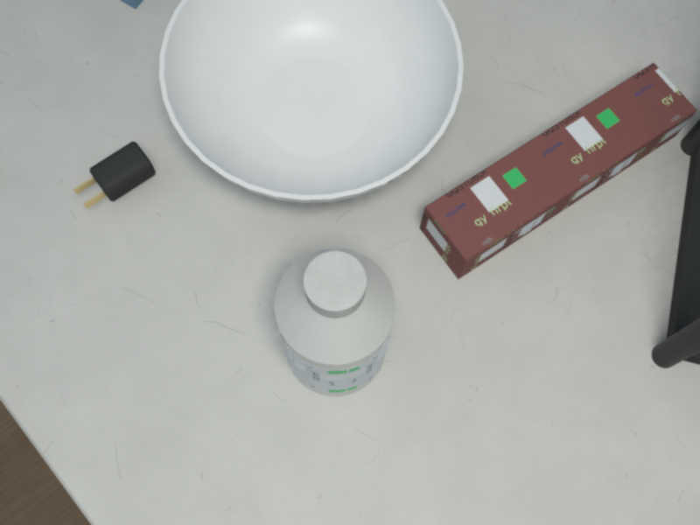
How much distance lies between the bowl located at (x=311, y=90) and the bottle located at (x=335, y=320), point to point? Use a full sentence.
The direct distance between the bowl located at (x=311, y=90) and the bottle located at (x=335, y=320) works out to 229 millimetres.
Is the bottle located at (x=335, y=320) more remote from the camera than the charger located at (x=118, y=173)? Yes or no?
no
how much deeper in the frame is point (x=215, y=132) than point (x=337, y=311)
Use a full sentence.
The depth of point (x=215, y=132) exceeds that of point (x=337, y=311) by 157 millimetres.
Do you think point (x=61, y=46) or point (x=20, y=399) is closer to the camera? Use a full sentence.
Comparing point (x=61, y=46) with point (x=20, y=399), the nearer to the camera is point (x=20, y=399).
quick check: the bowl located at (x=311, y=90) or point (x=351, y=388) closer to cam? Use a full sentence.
Between point (x=351, y=388) and the bowl located at (x=311, y=90), the nearer to the camera turns out to be point (x=351, y=388).
